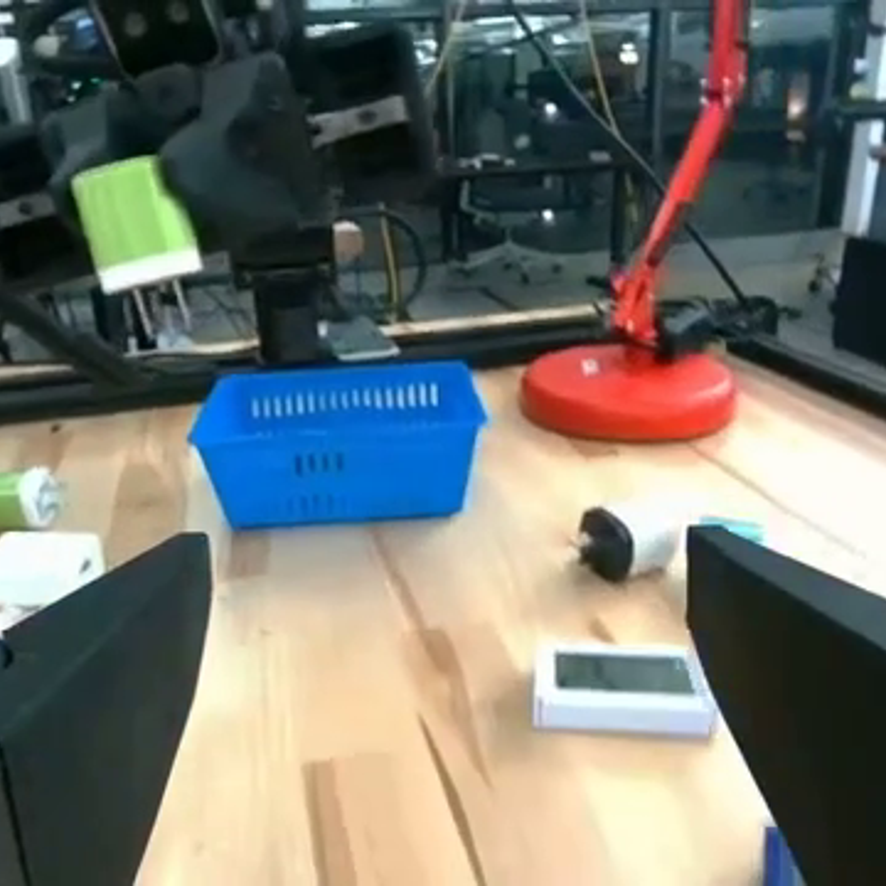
Question: For the small display near <586, 673> to end up horizontally centred in the image, which way sideways does it need to move?
Answer: left

Question: hey, quick one: which side does the green plug-in cube near <139, 232> need to scoot toward to be centred horizontally in the picture?
Answer: right

Question: Which way, up or down in the image, would the small display near <586, 673> have to slide to end up at the green plug-in cube near <139, 232>?
Answer: up

Question: Is the green plug-in cube near <139, 232> wider than 2 inches across?
Answer: no

